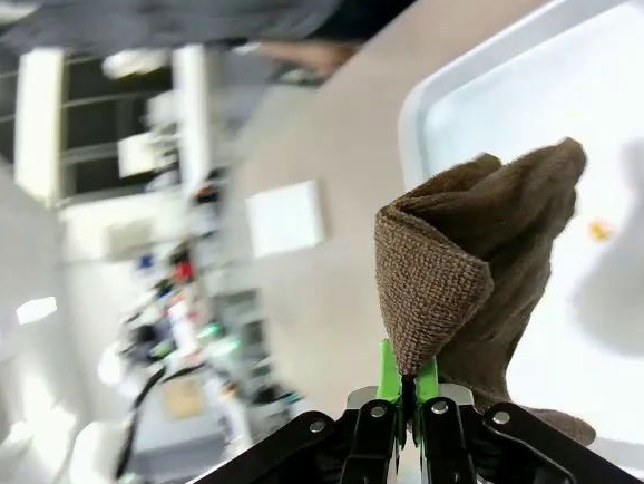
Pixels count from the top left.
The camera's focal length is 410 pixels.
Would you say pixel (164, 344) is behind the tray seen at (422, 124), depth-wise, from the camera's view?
Yes
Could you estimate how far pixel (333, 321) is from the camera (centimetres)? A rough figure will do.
69 centimetres
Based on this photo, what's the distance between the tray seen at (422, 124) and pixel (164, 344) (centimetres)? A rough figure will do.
74 centimetres
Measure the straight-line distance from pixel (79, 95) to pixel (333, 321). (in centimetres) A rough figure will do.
634 centimetres
